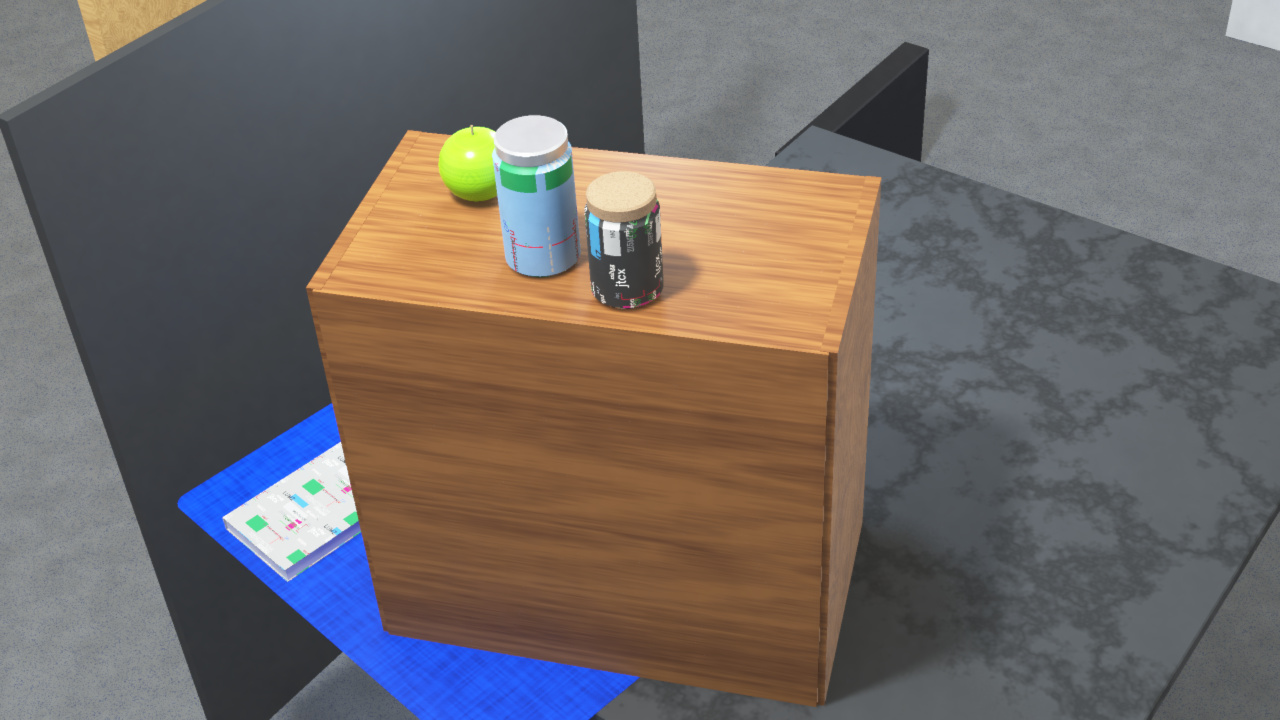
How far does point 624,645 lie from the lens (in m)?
1.81

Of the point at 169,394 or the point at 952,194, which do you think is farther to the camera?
the point at 952,194

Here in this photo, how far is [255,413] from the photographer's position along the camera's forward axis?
2.37 metres

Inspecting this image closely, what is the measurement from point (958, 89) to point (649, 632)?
8.328 ft

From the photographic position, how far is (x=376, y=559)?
1.82 m

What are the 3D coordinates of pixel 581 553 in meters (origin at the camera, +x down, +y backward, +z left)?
(0.201, -1.728, 0.061)

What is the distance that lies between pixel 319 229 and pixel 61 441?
44.77 inches

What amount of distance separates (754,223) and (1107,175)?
2.29 meters

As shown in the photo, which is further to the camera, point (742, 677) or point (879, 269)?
point (879, 269)

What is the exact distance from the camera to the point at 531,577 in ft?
5.82

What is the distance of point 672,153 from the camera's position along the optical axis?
3.86 m

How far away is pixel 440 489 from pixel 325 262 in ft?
0.89

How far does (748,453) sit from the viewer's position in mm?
1575

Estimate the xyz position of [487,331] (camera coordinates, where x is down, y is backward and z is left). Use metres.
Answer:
(-0.027, -1.557, 0.143)

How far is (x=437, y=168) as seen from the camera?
1.73 meters

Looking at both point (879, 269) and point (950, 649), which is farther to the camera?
point (879, 269)

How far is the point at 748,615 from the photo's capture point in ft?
5.66
